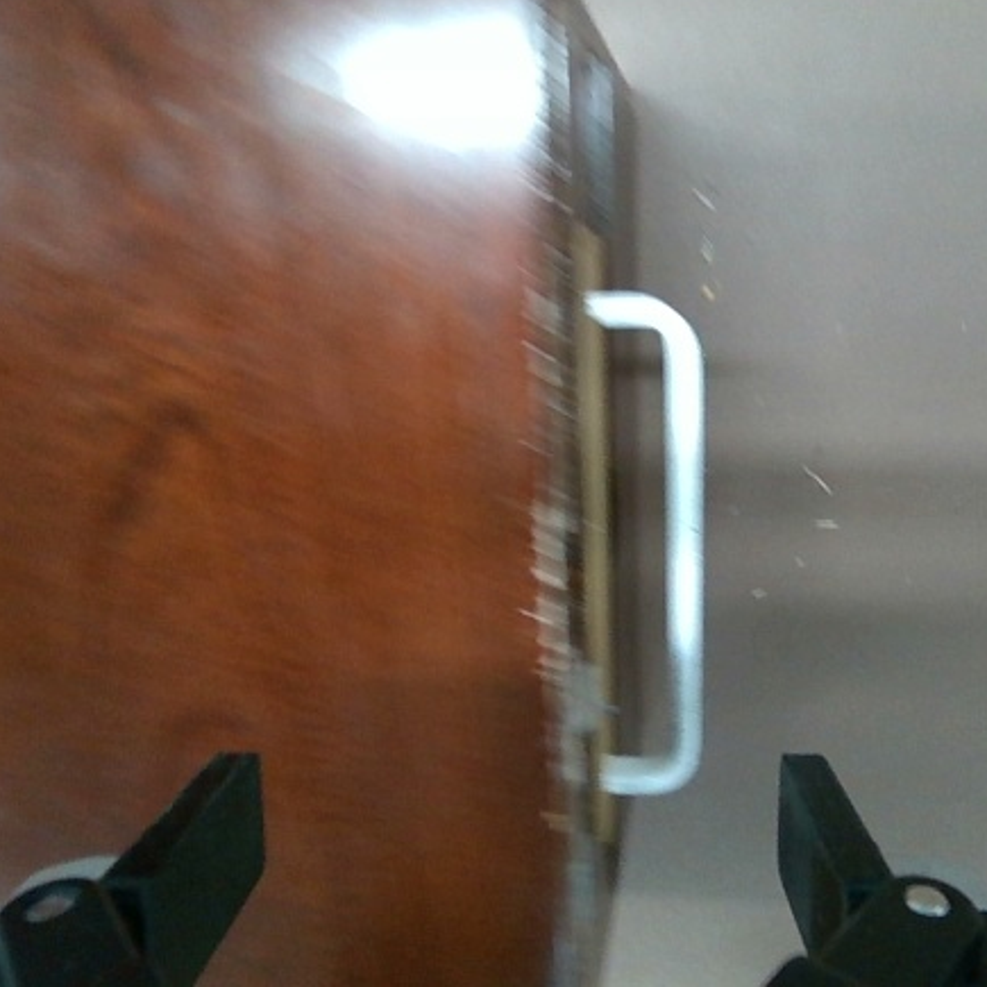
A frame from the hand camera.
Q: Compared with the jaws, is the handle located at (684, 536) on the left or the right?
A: That's right.
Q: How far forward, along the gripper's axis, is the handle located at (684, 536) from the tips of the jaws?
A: Estimated 12.5 centimeters.
